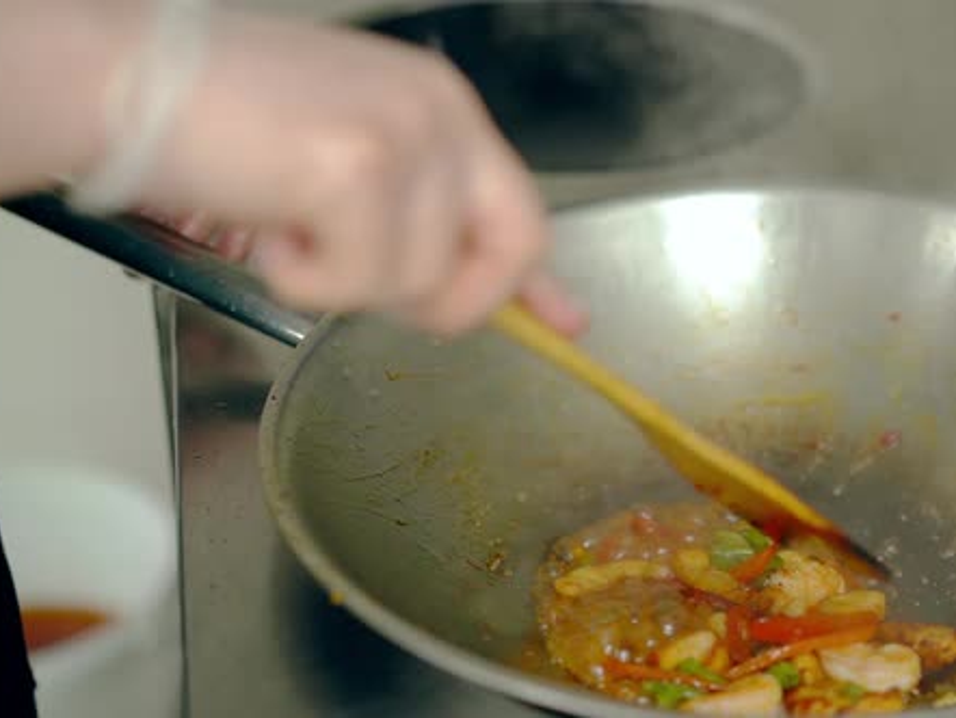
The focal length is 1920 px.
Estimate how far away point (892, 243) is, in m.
0.841
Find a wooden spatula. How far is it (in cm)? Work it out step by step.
Pixel: (686, 444)
Opposite edges: (496, 314), (881, 578)
Size in pixels = sqrt((881 - 496)^2 + (578 - 314)^2) = 467 px
Actual size: about 17.3 cm
Depth = focal length * actual size / size in pixels = 1920 * 17.3 / 467 = 71.1 cm
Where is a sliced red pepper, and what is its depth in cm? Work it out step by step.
Pixel: (801, 649)
Opposite edges: (725, 673), (874, 628)
Size in pixels = sqrt((874 - 725)^2 + (673 - 628)^2) = 156 px
Actual size: about 5.8 cm
Depth = focal length * actual size / size in pixels = 1920 * 5.8 / 156 = 71.4 cm
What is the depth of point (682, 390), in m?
0.846
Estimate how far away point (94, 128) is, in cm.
51.5
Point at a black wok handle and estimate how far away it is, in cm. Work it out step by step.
Pixel: (169, 264)
Opposite edges: (1, 202), (312, 327)
Size in pixels = sqrt((312 - 1)^2 + (327 - 202)^2) = 335 px
Actual size: about 13.2 cm
Depth = focal length * actual size / size in pixels = 1920 * 13.2 / 335 = 75.7 cm
